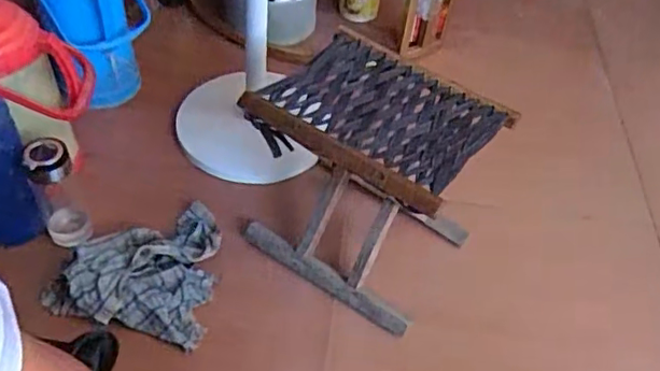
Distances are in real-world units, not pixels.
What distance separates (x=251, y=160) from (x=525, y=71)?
57.6 cm

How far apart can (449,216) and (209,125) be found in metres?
0.481

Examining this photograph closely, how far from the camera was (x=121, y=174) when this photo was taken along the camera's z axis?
116.6cm

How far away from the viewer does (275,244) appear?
41.25 inches

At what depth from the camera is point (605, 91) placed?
1.205 meters

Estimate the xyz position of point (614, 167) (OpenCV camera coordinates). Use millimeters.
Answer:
(553, -36, 1183)

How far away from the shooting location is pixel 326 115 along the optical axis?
84.9 cm

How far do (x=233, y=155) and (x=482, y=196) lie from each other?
0.475 m

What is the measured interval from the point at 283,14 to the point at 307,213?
0.450 metres

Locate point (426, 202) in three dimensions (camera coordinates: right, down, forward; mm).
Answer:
(121, 21, 772)

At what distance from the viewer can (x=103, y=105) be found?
4.055 feet

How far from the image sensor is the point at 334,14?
5.004 feet

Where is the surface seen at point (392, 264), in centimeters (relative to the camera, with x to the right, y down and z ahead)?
(10.8, 13.6, 107.3)

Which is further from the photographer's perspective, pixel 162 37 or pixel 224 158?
pixel 162 37

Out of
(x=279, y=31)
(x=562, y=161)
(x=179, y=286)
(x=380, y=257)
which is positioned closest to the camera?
(x=179, y=286)

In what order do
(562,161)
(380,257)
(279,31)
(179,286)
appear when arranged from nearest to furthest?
(179,286), (380,257), (562,161), (279,31)

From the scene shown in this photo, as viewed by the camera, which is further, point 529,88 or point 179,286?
point 529,88

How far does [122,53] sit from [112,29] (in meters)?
0.067

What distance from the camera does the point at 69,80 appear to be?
0.994m

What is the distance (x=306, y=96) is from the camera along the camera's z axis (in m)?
0.860

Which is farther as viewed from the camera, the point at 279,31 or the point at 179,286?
the point at 279,31

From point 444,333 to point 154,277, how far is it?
0.457 m

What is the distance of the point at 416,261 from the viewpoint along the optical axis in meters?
1.079
